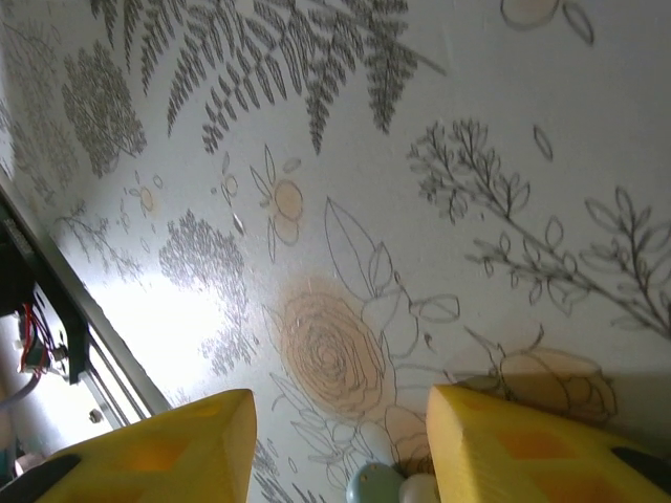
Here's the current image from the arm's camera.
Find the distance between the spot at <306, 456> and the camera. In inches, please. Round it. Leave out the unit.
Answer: 5
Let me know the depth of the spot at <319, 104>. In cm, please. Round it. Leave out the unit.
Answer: 9
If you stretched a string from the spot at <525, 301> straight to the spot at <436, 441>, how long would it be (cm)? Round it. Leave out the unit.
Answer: 4
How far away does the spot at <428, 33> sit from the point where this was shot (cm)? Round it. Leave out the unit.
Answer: 7
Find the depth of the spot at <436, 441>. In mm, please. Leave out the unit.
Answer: 88
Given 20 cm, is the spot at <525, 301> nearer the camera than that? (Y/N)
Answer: Y.
